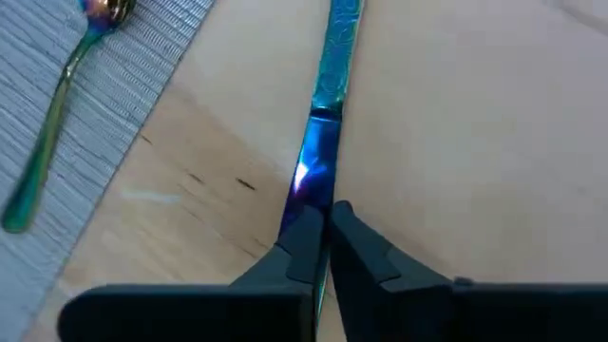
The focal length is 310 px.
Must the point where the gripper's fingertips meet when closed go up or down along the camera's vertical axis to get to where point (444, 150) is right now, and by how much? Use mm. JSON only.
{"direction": "up", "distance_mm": 25}

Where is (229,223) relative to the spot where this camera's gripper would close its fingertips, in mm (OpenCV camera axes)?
(-37, 0, 0)

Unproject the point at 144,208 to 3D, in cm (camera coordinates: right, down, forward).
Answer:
(-5.8, 1.3, 11.2)

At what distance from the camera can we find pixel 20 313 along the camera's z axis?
12.1cm

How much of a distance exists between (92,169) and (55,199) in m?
0.020

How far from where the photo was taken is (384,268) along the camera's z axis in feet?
0.212

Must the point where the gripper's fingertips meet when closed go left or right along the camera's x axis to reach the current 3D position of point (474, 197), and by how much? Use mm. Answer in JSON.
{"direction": "right", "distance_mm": 45}

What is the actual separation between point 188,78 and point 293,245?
0.233 ft

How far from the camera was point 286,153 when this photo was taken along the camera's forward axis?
10.7cm

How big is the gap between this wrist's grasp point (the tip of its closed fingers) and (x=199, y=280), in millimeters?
53

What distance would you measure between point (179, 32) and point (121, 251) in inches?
3.23

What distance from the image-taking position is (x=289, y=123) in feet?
0.344

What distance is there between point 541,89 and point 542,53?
0.035 feet

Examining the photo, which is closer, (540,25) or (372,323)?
(372,323)

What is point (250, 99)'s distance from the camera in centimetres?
10.5

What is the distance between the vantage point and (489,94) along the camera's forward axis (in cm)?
9.7

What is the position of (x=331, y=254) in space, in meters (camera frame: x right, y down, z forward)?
(0.008, 0.025, 0.095)

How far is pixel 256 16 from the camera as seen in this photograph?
0.336 ft

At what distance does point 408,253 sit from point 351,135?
44mm

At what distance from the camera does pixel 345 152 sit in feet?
0.340

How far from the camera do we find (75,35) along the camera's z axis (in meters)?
0.114

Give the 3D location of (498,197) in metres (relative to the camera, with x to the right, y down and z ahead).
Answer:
(0.063, 0.008, 0.099)

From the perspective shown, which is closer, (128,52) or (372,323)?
(372,323)

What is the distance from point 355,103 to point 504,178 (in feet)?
0.177
